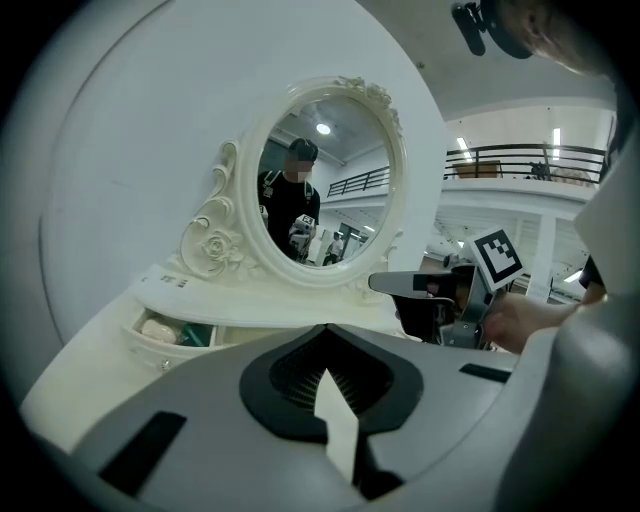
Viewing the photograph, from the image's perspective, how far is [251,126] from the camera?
267 mm

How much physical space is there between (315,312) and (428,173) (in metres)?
0.802

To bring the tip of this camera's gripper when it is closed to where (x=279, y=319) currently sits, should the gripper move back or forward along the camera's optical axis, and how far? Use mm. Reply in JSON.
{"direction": "forward", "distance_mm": 191}

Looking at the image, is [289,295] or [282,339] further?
[289,295]

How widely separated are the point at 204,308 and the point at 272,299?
6.77 inches

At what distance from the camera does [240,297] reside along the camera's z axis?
32.2 centimetres

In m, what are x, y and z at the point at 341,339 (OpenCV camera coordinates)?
(0.012, 0.053, 0.085)

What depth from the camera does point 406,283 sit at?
0.161m

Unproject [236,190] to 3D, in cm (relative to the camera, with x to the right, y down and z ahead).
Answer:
(-18.5, -13.7, 29.2)

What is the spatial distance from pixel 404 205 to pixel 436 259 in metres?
5.614

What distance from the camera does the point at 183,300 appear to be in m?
0.216

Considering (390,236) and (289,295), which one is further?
(390,236)

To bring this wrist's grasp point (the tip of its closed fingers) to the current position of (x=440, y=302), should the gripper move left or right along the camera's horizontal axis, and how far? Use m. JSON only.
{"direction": "right", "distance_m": 0.127}

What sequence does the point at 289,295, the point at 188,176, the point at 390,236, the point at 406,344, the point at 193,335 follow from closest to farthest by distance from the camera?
the point at 406,344 < the point at 193,335 < the point at 188,176 < the point at 289,295 < the point at 390,236

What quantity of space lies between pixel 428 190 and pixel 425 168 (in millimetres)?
110

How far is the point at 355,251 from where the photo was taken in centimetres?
50.9

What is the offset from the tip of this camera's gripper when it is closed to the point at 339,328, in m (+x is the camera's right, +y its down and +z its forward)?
(0.005, -0.001, -0.012)

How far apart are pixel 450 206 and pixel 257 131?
3098 mm

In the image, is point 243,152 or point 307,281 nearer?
point 243,152

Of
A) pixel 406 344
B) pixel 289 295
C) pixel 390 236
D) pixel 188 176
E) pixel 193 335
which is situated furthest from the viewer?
pixel 390 236

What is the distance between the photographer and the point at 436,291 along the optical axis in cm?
14.3

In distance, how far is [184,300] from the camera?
21.7cm

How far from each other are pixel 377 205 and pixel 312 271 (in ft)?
1.095

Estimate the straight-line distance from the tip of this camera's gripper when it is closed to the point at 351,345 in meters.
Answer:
0.035

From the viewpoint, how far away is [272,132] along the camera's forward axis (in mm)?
307

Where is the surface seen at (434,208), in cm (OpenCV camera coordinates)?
(63.1, -24.9, 70.8)

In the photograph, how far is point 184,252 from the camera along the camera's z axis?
10.72 inches
